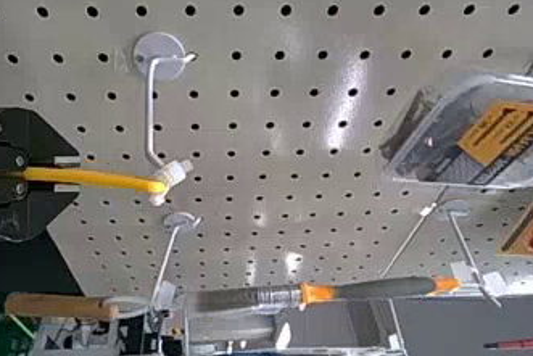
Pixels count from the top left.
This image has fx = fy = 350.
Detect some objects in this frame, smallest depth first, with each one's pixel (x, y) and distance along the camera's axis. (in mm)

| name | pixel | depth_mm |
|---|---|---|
| metal pegboard hook | [157, 55] | 224 |
| orange and black file | [293, 295] | 277 |
| metal pegboard hook | [176, 223] | 350 |
| metal pegboard hook | [459, 208] | 362 |
| metal pegboard hook | [429, 210] | 363 |

